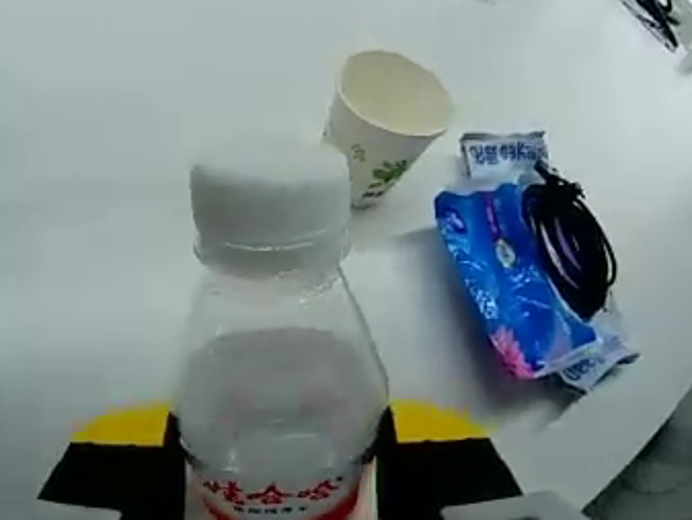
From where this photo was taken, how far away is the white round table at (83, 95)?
0.248 m
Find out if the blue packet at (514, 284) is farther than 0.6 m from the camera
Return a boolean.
false
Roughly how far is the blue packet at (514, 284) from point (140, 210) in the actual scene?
0.235 m
